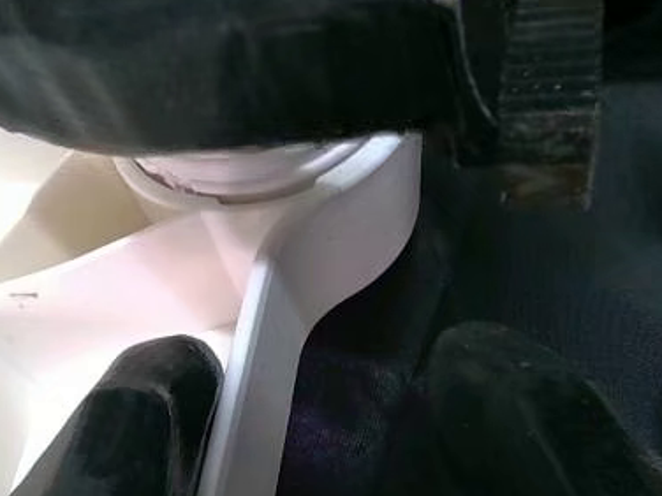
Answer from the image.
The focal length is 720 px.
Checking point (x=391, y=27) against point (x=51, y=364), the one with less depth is point (x=391, y=27).
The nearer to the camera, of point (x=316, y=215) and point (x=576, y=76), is point (x=576, y=76).
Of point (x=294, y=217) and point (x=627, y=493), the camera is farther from point (x=294, y=217).
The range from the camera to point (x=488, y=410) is 8 centimetres.
